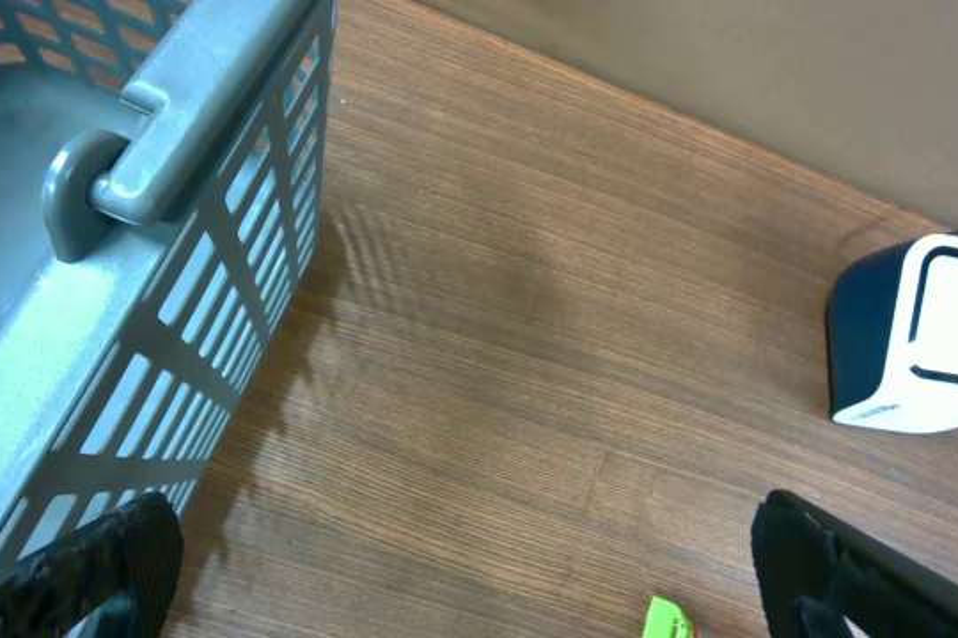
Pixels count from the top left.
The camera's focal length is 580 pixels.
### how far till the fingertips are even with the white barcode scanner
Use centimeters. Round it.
26

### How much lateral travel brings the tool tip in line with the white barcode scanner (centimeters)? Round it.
right 29

